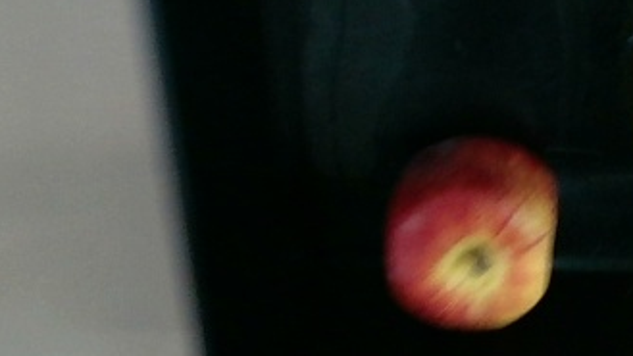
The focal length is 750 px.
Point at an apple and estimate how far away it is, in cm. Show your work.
Location: (474, 201)
Endpoints: (463, 327), (477, 137)
Span in pixels = √((477 - 463)² + (327 - 137)²) = 191 px
Physical span ≈ 7.5 cm
Depth = focal length × physical span / span in pixels = 750 × 7.5 / 191 = 29.5 cm
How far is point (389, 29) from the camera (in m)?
0.31
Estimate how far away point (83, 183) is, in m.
0.34
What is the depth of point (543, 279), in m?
0.29
